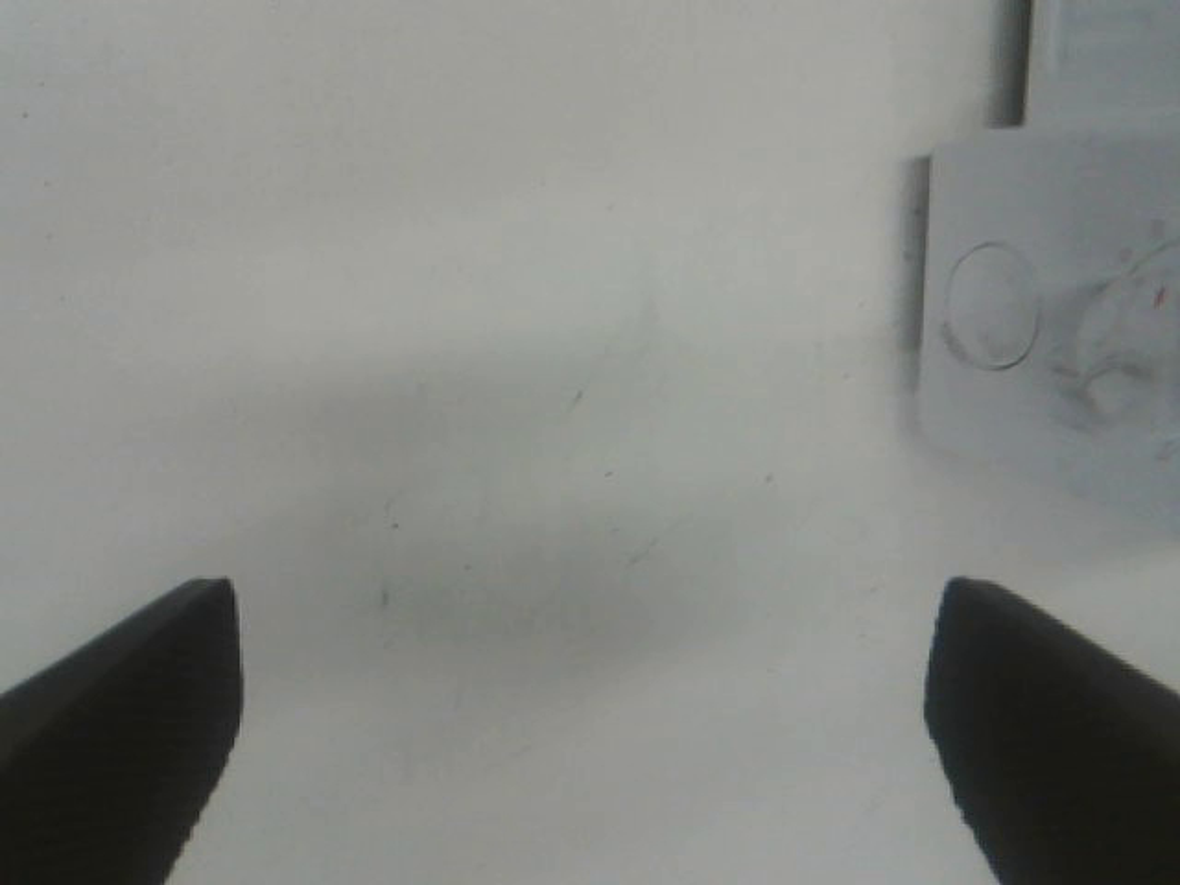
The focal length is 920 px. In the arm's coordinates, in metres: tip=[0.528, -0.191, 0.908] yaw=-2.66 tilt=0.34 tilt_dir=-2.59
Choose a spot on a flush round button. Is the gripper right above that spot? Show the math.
Flush round button: at (992, 305)
Going straight down, the gripper lands at: (394, 344)
Gap right in the picture ≈ 0.167 m
Gap up in the picture ≈ 0.009 m
Picture right, in the arm's axes = (cos(yaw), sin(yaw)) = (cos(-2.66), sin(-2.66)) = (-0.886, -0.463)
Picture up, in the arm's axes = (-sin(yaw), cos(yaw)) = (0.463, -0.886)
Move = gap right × picture right + gap up × picture up = 0.167 × (-0.886, -0.463) + 0.009 × (0.463, -0.886) = (-0.144, -0.085) m
New position = tip + move = (0.528, -0.191) + (-0.144, -0.085) = (0.384, -0.276) m
Distance to move = √((-0.144)² + (-0.085)²) = 0.167 m
Lined up (within 0.02 m)? 0.167 ≥ 0.02, so no
